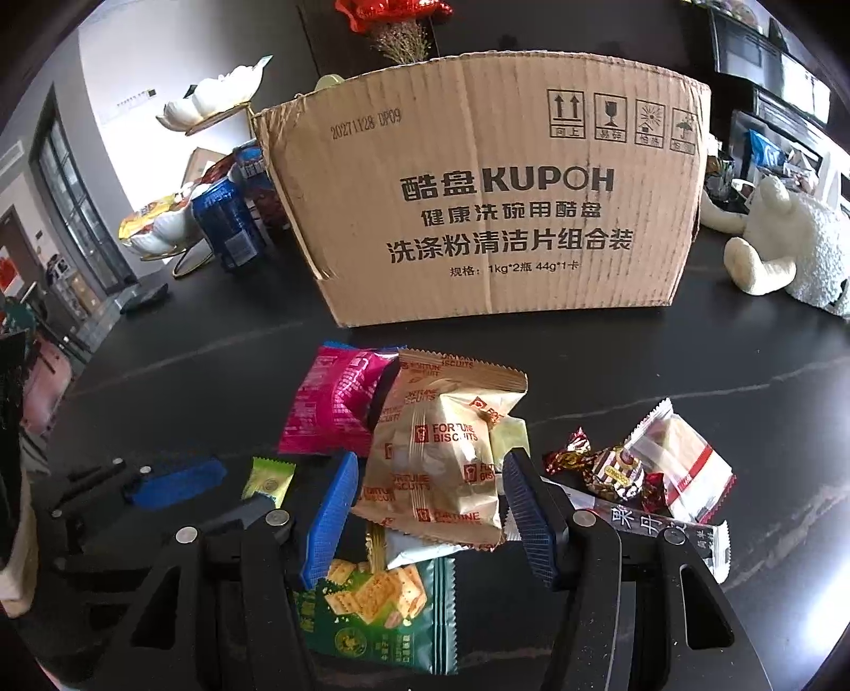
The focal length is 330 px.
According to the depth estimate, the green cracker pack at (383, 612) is 103 mm from the camera.
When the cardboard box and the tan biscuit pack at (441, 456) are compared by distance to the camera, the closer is the tan biscuit pack.
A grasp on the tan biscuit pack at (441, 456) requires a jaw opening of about 52 mm.
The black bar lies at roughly 96 mm from the camera.
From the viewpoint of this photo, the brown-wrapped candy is 116 mm away.
